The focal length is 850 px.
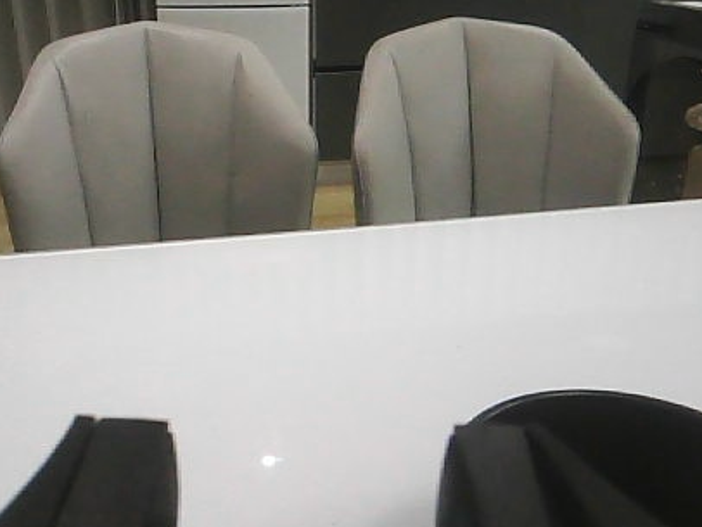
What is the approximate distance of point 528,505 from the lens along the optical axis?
0.095 m

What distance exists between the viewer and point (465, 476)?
10.0 centimetres

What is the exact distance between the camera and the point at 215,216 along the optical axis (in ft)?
4.478

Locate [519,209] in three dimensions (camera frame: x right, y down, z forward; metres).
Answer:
(0.284, -0.090, 1.453)

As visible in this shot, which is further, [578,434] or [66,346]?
[66,346]

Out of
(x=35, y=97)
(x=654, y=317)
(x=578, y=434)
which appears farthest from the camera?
(x=35, y=97)

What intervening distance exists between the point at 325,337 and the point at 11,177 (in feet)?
2.249

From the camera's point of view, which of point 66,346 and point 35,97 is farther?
point 35,97

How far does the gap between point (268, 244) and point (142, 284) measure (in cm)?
15.7

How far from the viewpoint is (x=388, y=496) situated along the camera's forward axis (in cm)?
52.6

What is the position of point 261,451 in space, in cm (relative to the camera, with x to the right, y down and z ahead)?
(-6.0, 12.7, 56.9)

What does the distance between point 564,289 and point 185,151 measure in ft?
2.396

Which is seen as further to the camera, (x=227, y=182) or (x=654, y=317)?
(x=227, y=182)

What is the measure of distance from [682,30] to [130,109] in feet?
4.976

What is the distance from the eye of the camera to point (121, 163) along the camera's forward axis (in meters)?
1.322

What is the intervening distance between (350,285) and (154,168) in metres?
0.645

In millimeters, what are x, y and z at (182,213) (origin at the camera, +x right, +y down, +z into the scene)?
(-275, -82, 1370)

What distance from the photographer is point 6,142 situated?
119.6 cm

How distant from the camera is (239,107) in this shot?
132.6 cm

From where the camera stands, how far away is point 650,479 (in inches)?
18.19

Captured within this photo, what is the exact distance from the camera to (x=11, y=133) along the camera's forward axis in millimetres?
1201

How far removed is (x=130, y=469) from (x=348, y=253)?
80.7cm

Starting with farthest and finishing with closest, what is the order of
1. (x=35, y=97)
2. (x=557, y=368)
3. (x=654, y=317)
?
(x=35, y=97), (x=654, y=317), (x=557, y=368)
